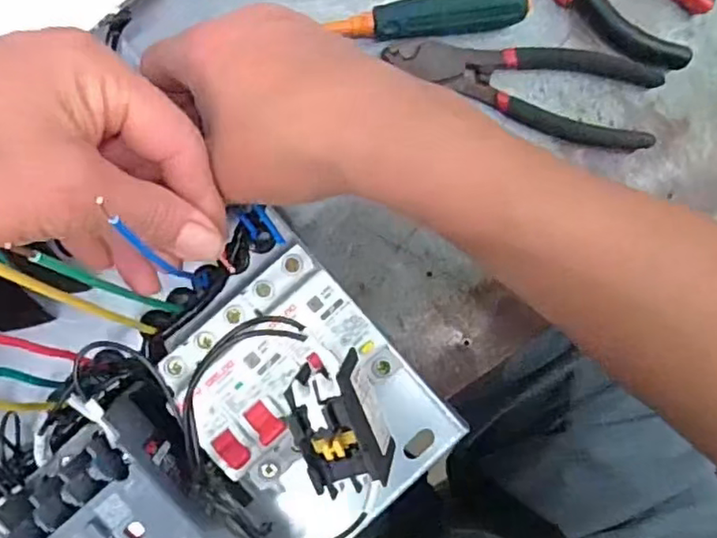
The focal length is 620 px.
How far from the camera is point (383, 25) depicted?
0.34 m

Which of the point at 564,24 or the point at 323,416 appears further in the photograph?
the point at 564,24

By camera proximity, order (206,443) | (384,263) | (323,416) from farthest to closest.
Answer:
1. (384,263)
2. (206,443)
3. (323,416)

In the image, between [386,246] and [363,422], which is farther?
[386,246]

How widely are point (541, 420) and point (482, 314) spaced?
160mm

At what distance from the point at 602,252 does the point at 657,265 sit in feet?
0.07

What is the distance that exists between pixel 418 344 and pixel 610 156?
156 millimetres

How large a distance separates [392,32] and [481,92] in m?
0.06

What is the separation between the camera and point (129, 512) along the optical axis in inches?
9.39

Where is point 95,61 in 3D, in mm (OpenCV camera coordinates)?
(-91, -72, 216)

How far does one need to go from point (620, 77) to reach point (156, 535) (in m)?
0.34

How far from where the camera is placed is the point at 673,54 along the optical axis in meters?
0.36

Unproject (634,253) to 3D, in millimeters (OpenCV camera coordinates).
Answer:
(100, -5, 224)

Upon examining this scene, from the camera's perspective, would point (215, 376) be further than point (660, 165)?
No

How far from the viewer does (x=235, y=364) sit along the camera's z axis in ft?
0.88

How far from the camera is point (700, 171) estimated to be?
1.203 feet

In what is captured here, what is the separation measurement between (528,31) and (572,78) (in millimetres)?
38

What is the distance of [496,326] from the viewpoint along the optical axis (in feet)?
1.18

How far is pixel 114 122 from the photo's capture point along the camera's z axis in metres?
0.23

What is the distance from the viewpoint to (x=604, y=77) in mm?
365

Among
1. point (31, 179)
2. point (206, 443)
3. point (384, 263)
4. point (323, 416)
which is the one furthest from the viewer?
point (384, 263)

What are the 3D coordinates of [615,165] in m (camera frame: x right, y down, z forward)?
(0.150, -0.060, 0.360)

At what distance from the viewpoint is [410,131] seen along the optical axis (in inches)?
8.86
